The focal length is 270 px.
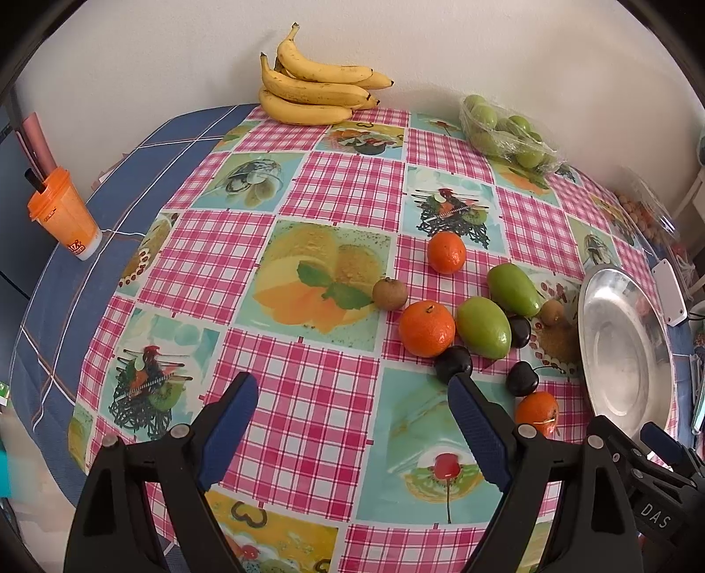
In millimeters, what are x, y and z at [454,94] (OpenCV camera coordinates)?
(186, -376, 354)

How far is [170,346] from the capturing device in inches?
7.60

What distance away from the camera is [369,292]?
222mm

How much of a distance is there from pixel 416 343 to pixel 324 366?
68 millimetres

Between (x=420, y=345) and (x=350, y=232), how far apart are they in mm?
130

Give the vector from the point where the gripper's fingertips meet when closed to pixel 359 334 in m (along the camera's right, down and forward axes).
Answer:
(0.007, -0.011, 0.074)

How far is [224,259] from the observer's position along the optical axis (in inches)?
9.32

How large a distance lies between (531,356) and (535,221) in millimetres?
185

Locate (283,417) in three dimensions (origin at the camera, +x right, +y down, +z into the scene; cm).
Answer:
(-4.8, 8.0, 17.3)

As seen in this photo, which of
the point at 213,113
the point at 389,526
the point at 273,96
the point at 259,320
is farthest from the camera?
the point at 213,113

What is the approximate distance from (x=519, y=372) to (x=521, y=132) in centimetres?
36.5

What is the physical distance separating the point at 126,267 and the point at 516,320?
401mm

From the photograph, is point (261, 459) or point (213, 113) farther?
point (213, 113)

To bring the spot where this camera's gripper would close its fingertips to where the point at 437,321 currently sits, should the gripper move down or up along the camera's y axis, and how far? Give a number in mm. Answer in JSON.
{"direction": "up", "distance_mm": 23}

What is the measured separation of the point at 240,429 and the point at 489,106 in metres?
0.482

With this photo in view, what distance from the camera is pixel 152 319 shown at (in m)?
0.204

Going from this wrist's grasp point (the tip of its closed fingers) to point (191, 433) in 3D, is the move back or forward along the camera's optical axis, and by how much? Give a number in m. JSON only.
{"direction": "back", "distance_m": 0.064}

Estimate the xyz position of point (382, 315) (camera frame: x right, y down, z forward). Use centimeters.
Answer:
(2.5, 1.0, 21.3)

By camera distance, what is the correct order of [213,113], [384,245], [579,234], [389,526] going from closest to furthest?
[389,526] → [384,245] → [579,234] → [213,113]

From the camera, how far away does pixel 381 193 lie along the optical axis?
0.279 meters

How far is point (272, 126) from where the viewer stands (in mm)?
366

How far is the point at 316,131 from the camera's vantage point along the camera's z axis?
1.155 ft

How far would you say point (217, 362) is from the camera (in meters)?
0.191

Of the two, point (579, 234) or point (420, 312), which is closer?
point (420, 312)

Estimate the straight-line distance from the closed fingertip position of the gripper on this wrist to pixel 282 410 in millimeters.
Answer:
78

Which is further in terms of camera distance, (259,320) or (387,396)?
(259,320)

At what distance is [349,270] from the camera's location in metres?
0.232
